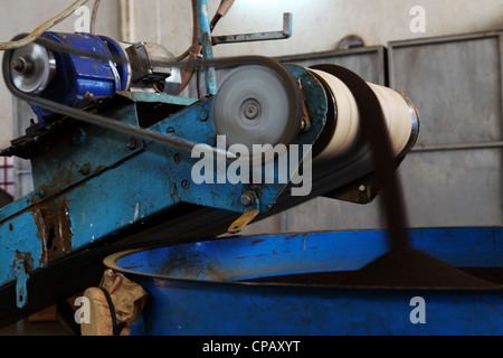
The width of the blue motor housing is 0.24 meters.
